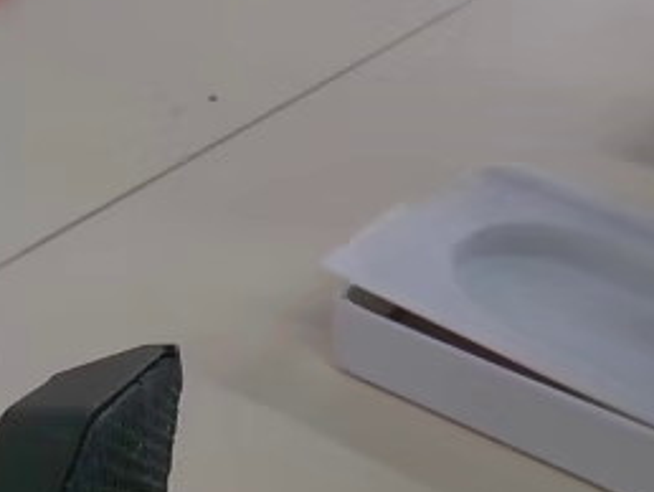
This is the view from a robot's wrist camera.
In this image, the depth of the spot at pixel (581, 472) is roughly 0.225 m.
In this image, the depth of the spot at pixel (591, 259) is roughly 0.280 m.
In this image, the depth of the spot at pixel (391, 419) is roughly 0.248 m.
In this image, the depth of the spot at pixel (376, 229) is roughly 0.273 m.
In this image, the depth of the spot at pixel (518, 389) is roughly 0.230 m.
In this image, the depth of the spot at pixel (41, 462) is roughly 0.072 m.
